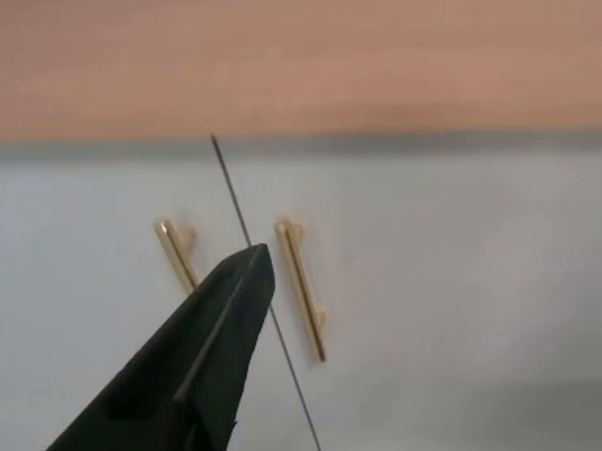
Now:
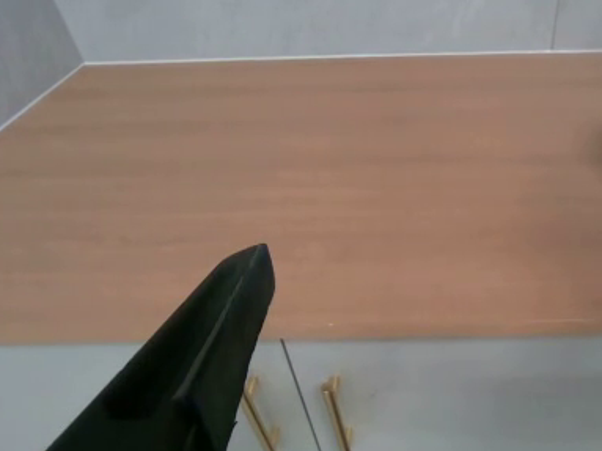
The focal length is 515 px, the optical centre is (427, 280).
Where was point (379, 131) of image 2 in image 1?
out of view
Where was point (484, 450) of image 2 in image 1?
[499, 349]
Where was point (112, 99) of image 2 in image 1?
out of view
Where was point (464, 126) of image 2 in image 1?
out of view
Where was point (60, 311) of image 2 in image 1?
out of view
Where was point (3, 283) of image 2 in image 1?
out of view
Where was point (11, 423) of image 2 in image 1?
out of view
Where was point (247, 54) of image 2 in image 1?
out of view
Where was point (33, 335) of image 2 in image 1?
out of view
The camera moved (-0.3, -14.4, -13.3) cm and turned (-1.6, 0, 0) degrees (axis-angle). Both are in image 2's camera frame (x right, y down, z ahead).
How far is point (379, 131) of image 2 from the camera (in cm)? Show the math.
Match in image 1: out of view, so can't triangulate
Depth ≈ 64.4 cm
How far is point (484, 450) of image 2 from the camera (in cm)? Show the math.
Match in image 1: (499, 349)
Lens distortion: small
Corrected for the turn = (499, 349) rotated by (1.6, 0, 0) degrees = (499, 334)
Disparity in y = 334 - 450 = -116 px
Pixels from centre = 334 - 280 = 54 px
Depth = (focal length · move down - pixels from centre · move ahead) / disparity = (515 · (-14.4) - 54 · (-13.3)) / (-116) = (-7416 - (-718.2)) / (-116) = -6697.8 / (-116) = 57.7 cm
